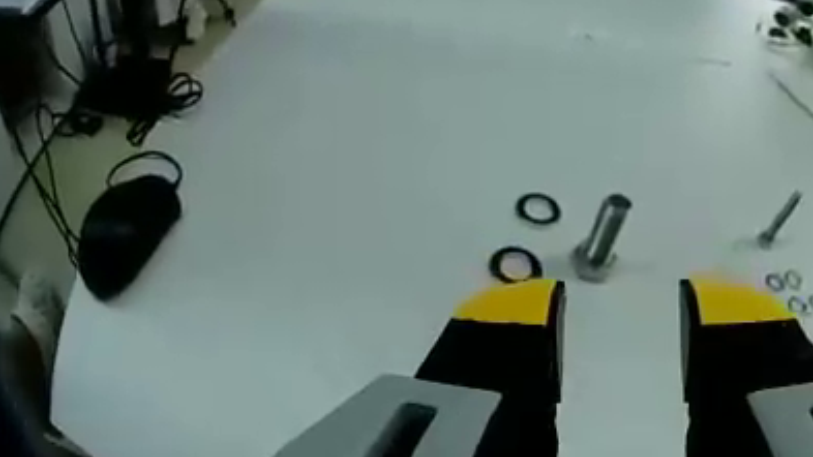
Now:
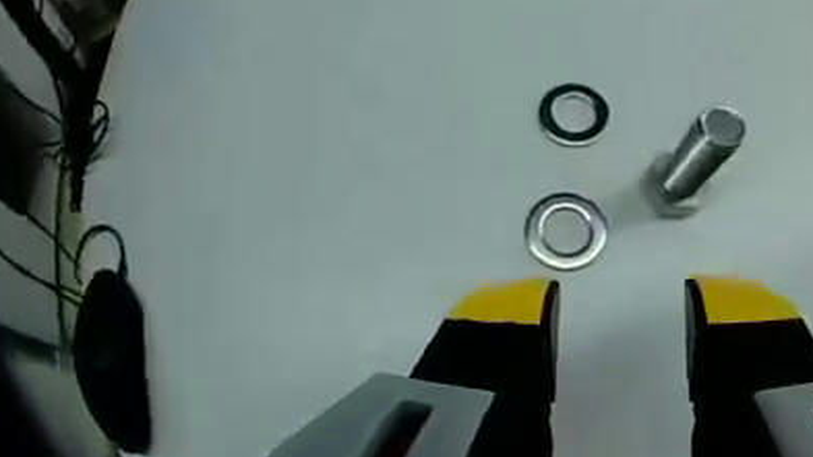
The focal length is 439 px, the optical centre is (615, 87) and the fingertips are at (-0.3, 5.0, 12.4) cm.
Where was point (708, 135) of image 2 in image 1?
[610, 206]
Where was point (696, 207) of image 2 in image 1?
[606, 274]
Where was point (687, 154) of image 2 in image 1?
[600, 225]
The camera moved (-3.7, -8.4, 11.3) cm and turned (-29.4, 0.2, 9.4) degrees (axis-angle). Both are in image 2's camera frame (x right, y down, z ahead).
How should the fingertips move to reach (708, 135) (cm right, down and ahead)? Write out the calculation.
Same point in image 1: (610, 206)
Lens distortion: small
With the camera's turn undone = (610, 206) rotated by (29.4, -0.2, -9.4) degrees = (609, -24)
Parallax in y = -24 − 135 = -159 px
Pixels from centre = -24 − 87 = -111 px
Depth = (focal length × move down − pixels from centre × move ahead) ÷ parallax = (439 × (-8.4) − (-111) × 11.3) ÷ (-159) = (-3687.6 − (-1254.3)) ÷ (-159) = -2433.3 ÷ (-159) = 15.3 cm
Right of the camera = (x − centre x) × depth ÷ focal length = (708 − 615) × 15.3 ÷ 439 = 3.2 cm
Down from the camera = (y − centre y) × depth ÷ focal length = (135 − 87) × 15.3 ÷ 439 = 1.7 cm
From the fingertips = (right, down, depth) − fingertips = (3.2, 1.7, 15.3) − (-0.3, 5.0, 12.4) = (3.5, -3.3, 2.9) cm
Is that point where the fingertips would close? no
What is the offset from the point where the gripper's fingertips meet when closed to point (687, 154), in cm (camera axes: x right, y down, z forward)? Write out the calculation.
Same point in image 1: (600, 225)
Lens distortion: small
With the camera's turn undone = (600, 225) rotated by (29.4, -0.2, -9.4) degrees = (602, -4)
Parallax in y = -4 − 154 = -158 px
Pixels from centre = -4 − 87 = -91 px
Depth = (focal length × move down − pixels from centre × move ahead) ÷ parallax = (439 × (-8.4) − (-91) × 11.3) ÷ (-158) = (-3687.6 − (-1028.3)) ÷ (-158) = -2659.3 ÷ (-158) = 16.8 cm
Right of the camera = (x − centre x) × depth ÷ focal length = (687 − 615) × 16.8 ÷ 439 = 2.8 cm
Down from the camera = (y − centre y) × depth ÷ focal length = (154 − 87) × 16.8 ÷ 439 = 2.6 cm
From the fingertips = (right, down, depth) − fingertips = (2.8, 2.6, 16.8) − (-0.3, 5.0, 12.4) = (3.1, -2.4, 4.4) cm
Is that point where the fingertips would close? no
